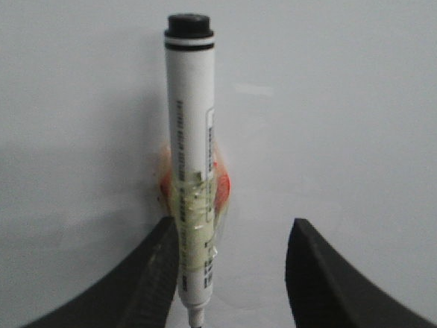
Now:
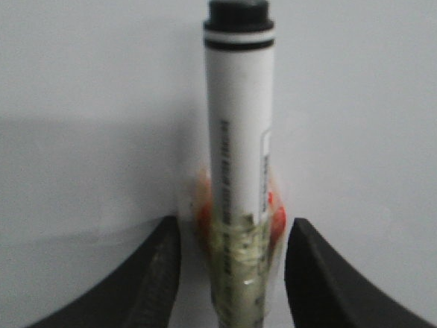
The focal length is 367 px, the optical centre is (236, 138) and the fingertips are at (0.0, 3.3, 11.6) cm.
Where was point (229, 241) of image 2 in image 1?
[184, 194]
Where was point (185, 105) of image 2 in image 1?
[149, 93]
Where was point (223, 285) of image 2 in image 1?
[180, 231]
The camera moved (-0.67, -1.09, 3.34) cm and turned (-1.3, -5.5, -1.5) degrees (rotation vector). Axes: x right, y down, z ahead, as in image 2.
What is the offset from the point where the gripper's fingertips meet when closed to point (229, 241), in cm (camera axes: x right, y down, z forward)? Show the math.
Same point in image 1: (184, 194)
Lens distortion: small
Corrected for the turn = (184, 194) rotated by (1.3, 5.5, 1.5) degrees = (218, 184)
Shift in y = 184 - 241 = -57 px
Pixels from centre = 184 - 138 = 46 px
Depth = (focal length * move down - pixels from centre * move ahead) / shift = (367 * (-1.09) - 46 * 3.34) / (-57) = (-400.03 - 153.64) / (-57) = -553.67 / (-57) = 9.7 cm
Right of the camera = (x - centre x) * depth / focal length = (229 - 236) * 9.7 / 367 = -0.2 cm
Down from the camera = (y - centre y) * depth / focal length = (241 - 138) * 9.7 / 367 = 2.7 cm
Offset = (right, down, depth) - fingertips = (-0.2, 2.7, 9.7) - (0.0, 3.3, 11.6) = (-0.2, -0.6, -1.9) cm
Between the fingers? maybe
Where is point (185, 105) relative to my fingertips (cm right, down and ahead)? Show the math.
Same point in image 1: (149, 93)
Lens distortion: small
Corrected for the turn = (149, 93) rotated by (1.3, 5.5, 1.5) degrees = (187, 84)
Shift in y = 84 - 105 = -21 px
Pixels from centre = 84 - 138 = -54 px
Depth = (focal length * move down - pixels from centre * move ahead) / shift = (367 * (-1.09) - (-54) * 3.34) / (-21) = (-400.03 - (-180.36)) / (-21) = -219.67 / (-21) = 10.5 cm
Right of the camera = (x - centre x) * depth / focal length = (185 - 236) * 10.5 / 367 = -1.5 cm
Down from the camera = (y - centre y) * depth / focal length = (105 - 138) * 10.5 / 367 = -0.9 cm
Offset = (right, down, depth) - fingertips = (-1.5, -0.9, 10.5) - (0.0, 3.3, 11.6) = (-1.5, -4.2, -1.1) cm
Between the fingers? no
